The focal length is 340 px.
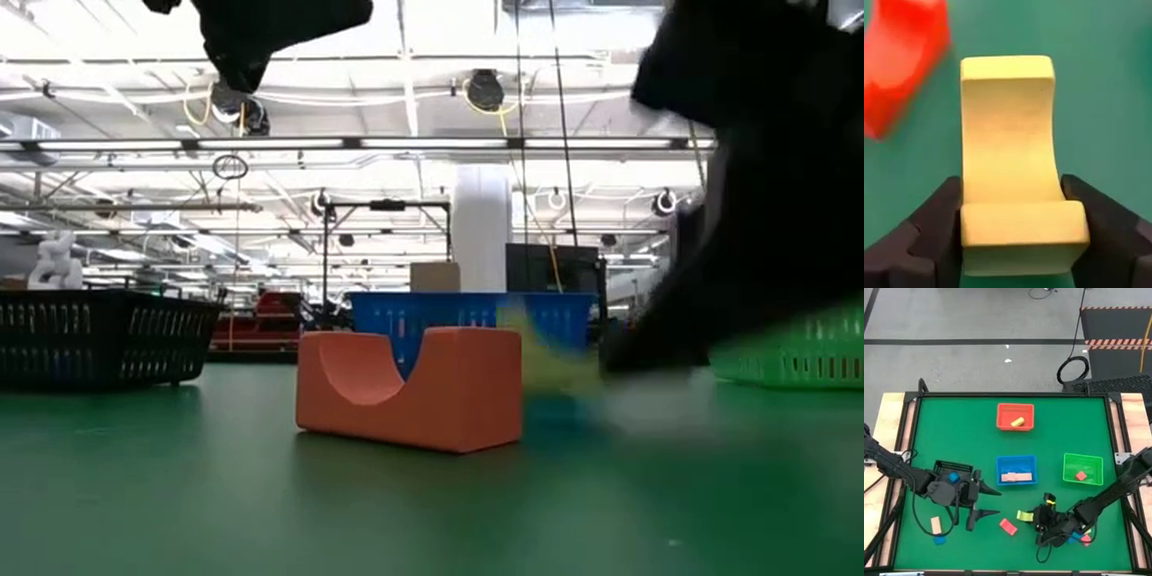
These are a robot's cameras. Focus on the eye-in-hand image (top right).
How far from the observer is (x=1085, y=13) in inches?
6.91

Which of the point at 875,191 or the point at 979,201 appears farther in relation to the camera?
the point at 875,191

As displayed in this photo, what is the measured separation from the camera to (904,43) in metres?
0.139

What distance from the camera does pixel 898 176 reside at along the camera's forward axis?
131 millimetres

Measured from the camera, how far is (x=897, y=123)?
14.2 cm

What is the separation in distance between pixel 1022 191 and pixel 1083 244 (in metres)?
0.023

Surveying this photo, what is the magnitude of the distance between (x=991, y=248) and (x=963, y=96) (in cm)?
4.7

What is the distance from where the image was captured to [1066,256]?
0.287 feet

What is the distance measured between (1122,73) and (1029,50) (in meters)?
0.043

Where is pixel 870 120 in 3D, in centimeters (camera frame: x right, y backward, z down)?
(-5.3, -12.6, -0.9)

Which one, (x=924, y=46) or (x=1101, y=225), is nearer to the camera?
(x=1101, y=225)

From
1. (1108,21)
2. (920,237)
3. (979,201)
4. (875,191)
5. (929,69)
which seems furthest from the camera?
(1108,21)

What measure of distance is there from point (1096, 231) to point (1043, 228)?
0.012m

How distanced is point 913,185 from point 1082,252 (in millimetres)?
71

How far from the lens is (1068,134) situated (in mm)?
143

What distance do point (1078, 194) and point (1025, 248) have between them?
22 mm

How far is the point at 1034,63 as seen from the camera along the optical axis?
0.343 ft

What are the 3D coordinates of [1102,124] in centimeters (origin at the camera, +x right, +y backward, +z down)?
(3.9, -14.6, -0.8)

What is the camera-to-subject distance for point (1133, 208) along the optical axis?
0.422ft

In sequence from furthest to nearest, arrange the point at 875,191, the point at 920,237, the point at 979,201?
the point at 875,191, the point at 979,201, the point at 920,237

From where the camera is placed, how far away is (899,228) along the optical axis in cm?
6.9

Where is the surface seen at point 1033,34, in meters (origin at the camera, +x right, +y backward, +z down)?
(0.012, -0.169, -0.055)

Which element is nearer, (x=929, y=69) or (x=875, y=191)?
(x=875, y=191)
